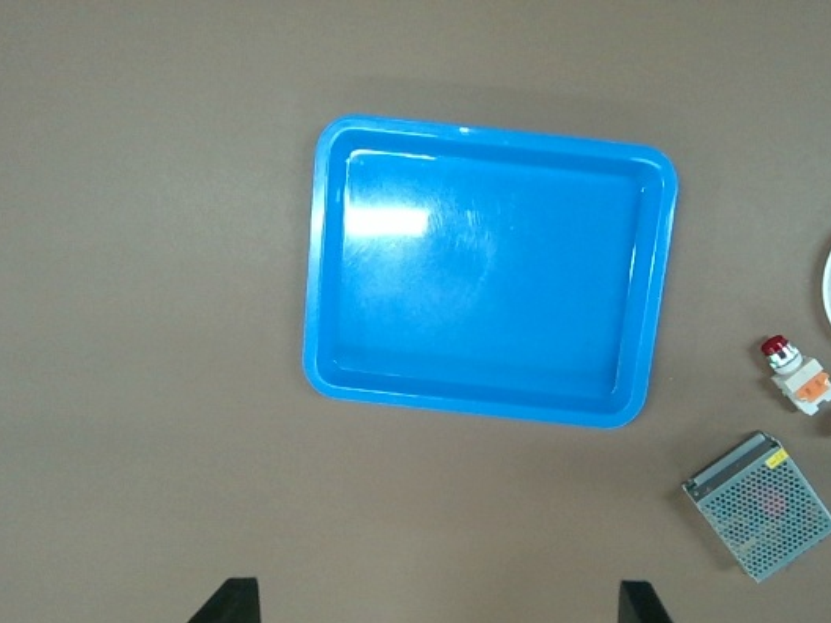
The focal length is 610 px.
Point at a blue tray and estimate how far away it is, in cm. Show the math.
Position in the image: (488, 263)
Endpoints: (310, 252), (662, 290)
Span in pixels = sqrt((662 - 310)^2 + (290 - 252)^2) = 354 px
Real span ≈ 32.9 cm
Distance = focal length * real span / span in pixels = 610 * 32.9 / 354 = 56.7 cm
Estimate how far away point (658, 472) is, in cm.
63.1
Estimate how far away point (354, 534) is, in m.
0.65
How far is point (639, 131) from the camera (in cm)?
57.2
